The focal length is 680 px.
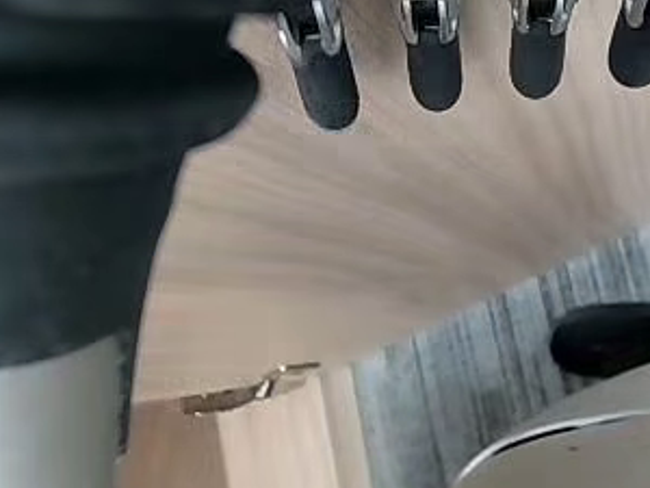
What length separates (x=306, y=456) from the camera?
24.54 inches

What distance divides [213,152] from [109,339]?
134 millimetres

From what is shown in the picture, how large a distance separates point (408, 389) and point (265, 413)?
0.449ft

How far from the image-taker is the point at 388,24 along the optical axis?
0.177 metres

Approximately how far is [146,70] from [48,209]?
0.013 metres

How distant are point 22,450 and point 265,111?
0.136 m

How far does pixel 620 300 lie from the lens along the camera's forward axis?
584mm

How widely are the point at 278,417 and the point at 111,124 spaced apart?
1.989 feet

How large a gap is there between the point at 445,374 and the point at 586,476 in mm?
454

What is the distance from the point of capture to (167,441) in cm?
67.3

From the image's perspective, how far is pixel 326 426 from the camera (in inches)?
24.36

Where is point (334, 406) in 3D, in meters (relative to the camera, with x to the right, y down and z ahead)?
(0.010, 0.150, 0.632)

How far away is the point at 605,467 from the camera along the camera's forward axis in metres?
0.197

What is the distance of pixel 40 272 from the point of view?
0.190ft

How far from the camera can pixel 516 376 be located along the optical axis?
24.35 inches

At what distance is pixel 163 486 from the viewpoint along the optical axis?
0.670 meters

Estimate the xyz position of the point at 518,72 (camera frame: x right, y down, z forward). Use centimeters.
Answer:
(5.0, -4.4, 17.0)

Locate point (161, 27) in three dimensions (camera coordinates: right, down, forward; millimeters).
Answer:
(-13, -17, 56)
